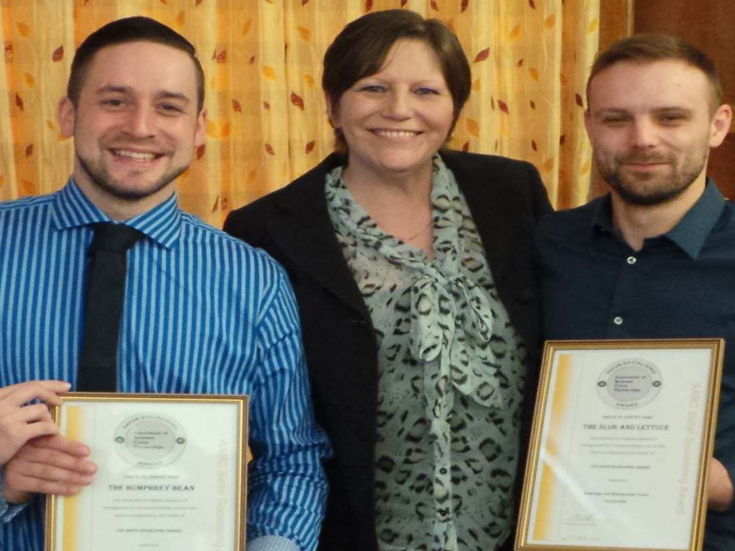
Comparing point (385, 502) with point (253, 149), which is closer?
point (385, 502)

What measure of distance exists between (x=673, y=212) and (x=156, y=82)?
93 cm

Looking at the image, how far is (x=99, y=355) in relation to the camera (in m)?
1.87

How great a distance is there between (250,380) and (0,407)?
475 mm

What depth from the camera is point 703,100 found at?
2134 millimetres

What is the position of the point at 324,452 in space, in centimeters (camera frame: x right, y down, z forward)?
(-8, 33, 217)

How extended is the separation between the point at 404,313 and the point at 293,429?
0.32 m

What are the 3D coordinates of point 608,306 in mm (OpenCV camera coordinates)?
(431, 56, 2153)

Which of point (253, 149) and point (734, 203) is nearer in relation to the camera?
point (734, 203)

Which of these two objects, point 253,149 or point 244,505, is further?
point 253,149

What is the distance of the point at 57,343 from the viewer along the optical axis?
74.5 inches

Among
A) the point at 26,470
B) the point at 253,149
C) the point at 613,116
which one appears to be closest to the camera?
the point at 26,470

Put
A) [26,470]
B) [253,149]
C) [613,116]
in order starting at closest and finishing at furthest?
[26,470], [613,116], [253,149]

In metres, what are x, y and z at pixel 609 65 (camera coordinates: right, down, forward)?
(0.44, -0.38, 2.18)

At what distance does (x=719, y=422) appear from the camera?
2067 mm

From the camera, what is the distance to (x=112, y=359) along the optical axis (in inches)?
73.9

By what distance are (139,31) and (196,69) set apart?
0.12 m

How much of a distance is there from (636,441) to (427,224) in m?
0.63

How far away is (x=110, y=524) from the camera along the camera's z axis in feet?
5.72

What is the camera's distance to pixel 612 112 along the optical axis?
2144mm

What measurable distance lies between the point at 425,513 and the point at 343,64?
0.87m

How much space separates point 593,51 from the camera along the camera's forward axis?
324 cm

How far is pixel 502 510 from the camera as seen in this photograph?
7.30 ft
